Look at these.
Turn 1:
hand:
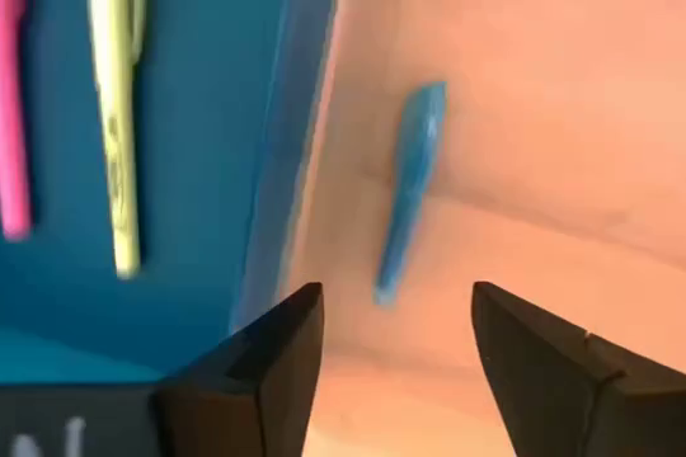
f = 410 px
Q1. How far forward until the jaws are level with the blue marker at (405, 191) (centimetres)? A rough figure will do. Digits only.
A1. 6

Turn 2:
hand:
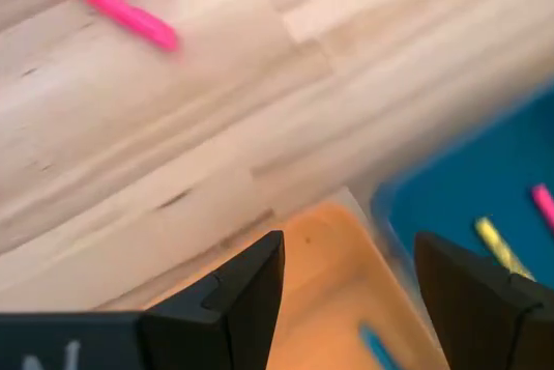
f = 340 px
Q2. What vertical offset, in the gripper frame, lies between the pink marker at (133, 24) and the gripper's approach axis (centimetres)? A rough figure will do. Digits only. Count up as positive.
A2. +8

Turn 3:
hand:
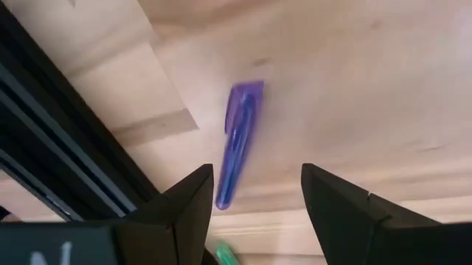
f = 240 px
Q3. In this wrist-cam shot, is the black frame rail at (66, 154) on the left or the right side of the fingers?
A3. left

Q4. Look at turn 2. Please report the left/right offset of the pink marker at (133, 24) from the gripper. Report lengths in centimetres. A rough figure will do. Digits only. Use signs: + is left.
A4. +12

